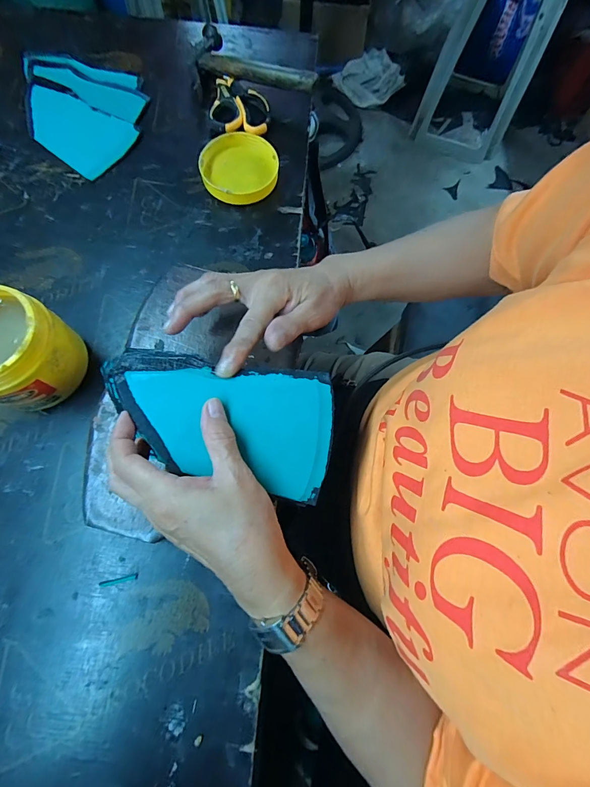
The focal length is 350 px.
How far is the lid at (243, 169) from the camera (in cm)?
43.8
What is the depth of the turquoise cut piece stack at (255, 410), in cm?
26.7
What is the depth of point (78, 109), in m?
0.465
